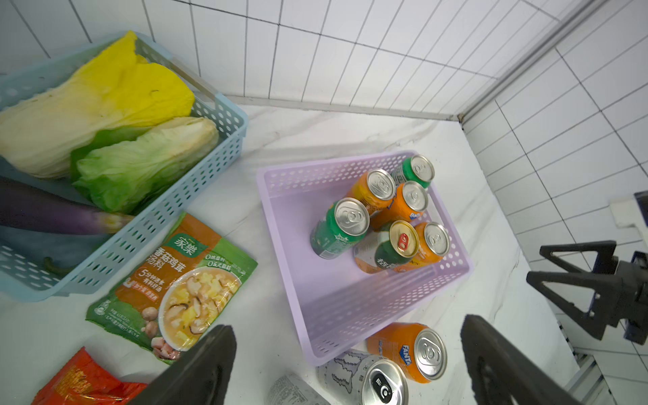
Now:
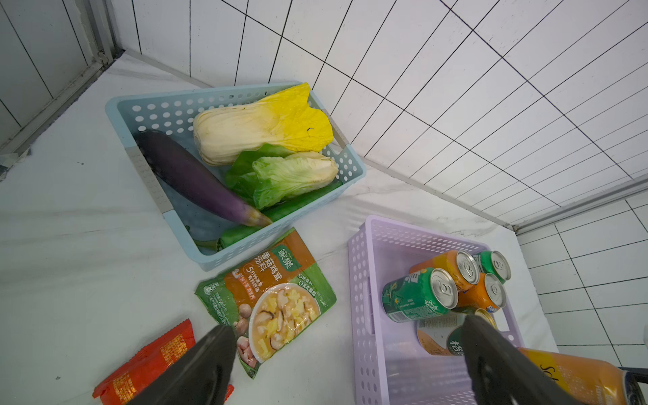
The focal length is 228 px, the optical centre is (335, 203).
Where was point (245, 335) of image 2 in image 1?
[158, 335]
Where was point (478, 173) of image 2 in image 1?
[399, 72]
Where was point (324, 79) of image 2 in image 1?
[157, 15]
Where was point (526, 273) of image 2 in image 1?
[472, 161]
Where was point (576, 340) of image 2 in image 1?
[523, 205]
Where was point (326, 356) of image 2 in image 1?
[260, 316]
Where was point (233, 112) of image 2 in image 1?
[32, 107]
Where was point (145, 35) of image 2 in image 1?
out of view
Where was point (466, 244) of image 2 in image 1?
[391, 157]
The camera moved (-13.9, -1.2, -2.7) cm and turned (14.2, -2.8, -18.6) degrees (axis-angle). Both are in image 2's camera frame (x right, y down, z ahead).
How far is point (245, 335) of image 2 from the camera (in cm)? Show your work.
Same point in image 1: (158, 335)
Lens distortion: small, but non-square pixels can throw off triangulation
Depth ≈ 27.7 cm
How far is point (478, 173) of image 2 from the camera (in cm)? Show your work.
Same point in image 1: (399, 72)
Lens distortion: small, but non-square pixels can throw off triangulation
Depth ≈ 61.4 cm
